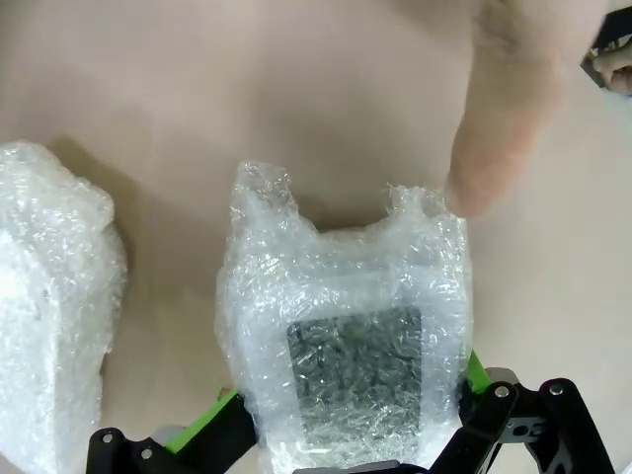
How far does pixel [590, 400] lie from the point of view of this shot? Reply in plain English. Pixel [590, 400] is at a depth of 17.5 centimeters.
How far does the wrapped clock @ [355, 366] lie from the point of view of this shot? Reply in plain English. The wrapped clock @ [355, 366] is at a depth of 10.6 centimeters.
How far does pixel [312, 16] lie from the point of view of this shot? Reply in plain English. Pixel [312, 16] is at a depth of 12.6 centimeters.
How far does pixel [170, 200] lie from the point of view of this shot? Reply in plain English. Pixel [170, 200] is at a depth of 13.9 centimeters.
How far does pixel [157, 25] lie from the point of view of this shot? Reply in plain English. Pixel [157, 25] is at a depth of 12.3 centimeters.
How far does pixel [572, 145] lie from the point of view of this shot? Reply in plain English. Pixel [572, 145] is at a depth of 13.9 centimeters.
